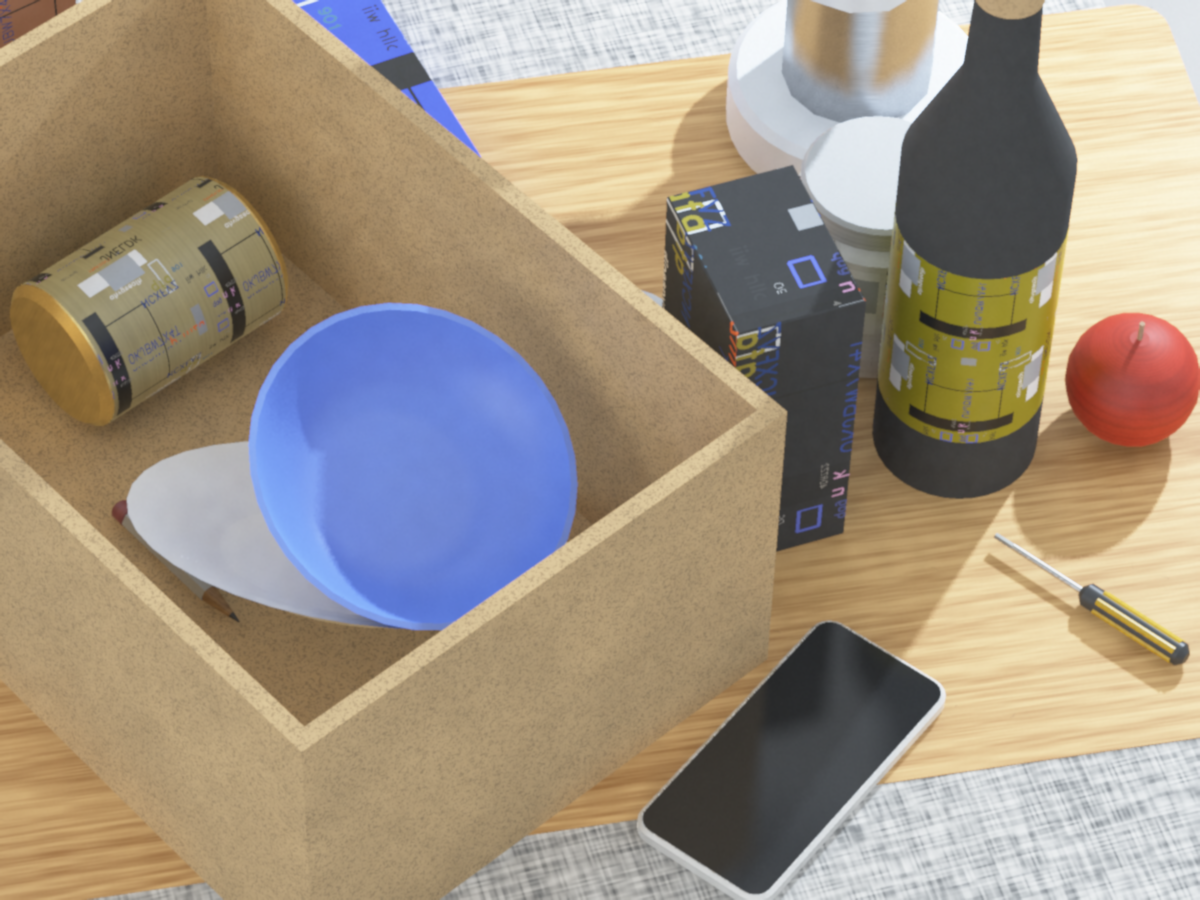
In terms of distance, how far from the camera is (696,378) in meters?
1.84

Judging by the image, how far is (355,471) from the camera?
1.88 meters

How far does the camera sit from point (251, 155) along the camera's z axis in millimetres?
2060

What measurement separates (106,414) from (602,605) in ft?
0.99

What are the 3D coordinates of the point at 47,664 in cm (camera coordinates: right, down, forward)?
(-23.5, 9.1, 187.5)

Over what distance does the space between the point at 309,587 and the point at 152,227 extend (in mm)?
208

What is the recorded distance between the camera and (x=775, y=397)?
1.90 metres

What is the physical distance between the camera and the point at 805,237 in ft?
6.21

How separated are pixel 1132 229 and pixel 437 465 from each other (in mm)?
410

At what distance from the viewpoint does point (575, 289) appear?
1.88m

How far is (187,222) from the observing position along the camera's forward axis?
200.3 cm

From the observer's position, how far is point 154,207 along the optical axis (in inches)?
79.41

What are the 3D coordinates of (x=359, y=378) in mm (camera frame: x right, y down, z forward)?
(-103, -31, 1888)

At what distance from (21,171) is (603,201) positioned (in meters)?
0.29

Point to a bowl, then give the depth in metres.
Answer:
(410, 463), 1.889 metres

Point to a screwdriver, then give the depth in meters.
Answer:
[1117, 613], 1.953 meters

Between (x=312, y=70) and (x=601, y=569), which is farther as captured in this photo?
(x=312, y=70)

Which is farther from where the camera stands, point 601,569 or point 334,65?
point 334,65

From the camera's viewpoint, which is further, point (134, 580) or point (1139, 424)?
point (1139, 424)
